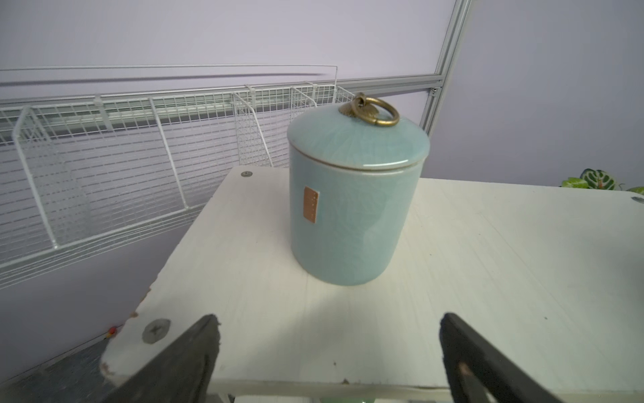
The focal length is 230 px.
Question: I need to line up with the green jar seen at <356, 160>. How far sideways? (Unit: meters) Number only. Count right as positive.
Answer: 0.014

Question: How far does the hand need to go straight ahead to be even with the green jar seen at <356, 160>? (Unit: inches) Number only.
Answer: 1.4

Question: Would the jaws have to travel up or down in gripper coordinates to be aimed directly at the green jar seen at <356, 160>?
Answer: up

